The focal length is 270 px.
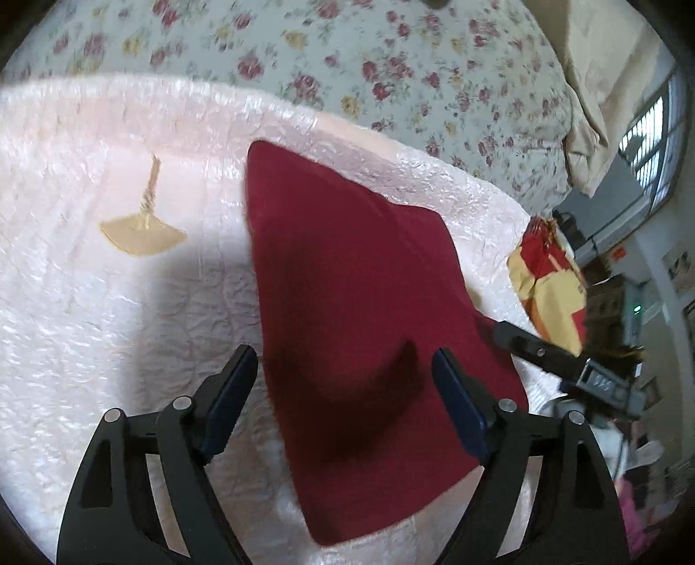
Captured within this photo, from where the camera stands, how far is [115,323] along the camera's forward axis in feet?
0.372

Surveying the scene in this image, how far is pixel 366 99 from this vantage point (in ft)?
0.841

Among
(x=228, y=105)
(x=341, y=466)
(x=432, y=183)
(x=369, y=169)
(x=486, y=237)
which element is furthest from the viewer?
(x=486, y=237)

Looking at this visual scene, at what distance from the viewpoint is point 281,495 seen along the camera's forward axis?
0.341ft

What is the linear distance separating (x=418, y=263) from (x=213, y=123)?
0.693 feet

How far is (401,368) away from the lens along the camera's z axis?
139 millimetres

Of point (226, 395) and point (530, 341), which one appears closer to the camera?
point (226, 395)

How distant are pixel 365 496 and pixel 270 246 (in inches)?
6.03

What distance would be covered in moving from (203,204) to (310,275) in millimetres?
129

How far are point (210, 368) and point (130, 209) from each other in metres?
0.146

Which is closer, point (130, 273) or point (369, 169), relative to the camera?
point (130, 273)

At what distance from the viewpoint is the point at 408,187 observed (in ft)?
0.973

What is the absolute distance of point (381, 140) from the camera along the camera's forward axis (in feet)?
0.834

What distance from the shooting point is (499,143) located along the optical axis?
1.322ft

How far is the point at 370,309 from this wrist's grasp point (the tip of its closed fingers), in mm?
32

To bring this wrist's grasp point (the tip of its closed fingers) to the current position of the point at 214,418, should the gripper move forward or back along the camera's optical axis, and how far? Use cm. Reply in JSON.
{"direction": "back", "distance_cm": 6.2}

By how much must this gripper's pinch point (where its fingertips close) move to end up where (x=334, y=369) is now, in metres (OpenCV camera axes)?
(-0.005, 0.007, -0.001)

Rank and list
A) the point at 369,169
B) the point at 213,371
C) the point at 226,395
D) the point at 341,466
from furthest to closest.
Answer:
the point at 369,169 → the point at 213,371 → the point at 341,466 → the point at 226,395

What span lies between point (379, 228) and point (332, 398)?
0.126 m

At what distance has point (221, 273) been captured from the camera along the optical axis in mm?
174

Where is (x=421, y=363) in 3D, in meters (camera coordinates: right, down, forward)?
(0.045, 0.045, 0.144)

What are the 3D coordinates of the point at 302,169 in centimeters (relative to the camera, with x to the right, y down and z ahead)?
(-3.4, -9.4, 20.2)

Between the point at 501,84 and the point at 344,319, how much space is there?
0.493m

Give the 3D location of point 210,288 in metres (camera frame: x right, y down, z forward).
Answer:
(-0.089, 0.002, 0.163)

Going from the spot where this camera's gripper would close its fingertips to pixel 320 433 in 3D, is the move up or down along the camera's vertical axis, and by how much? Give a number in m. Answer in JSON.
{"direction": "down", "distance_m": 0.038}

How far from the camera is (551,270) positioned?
1.397 ft

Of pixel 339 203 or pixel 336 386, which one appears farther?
pixel 339 203
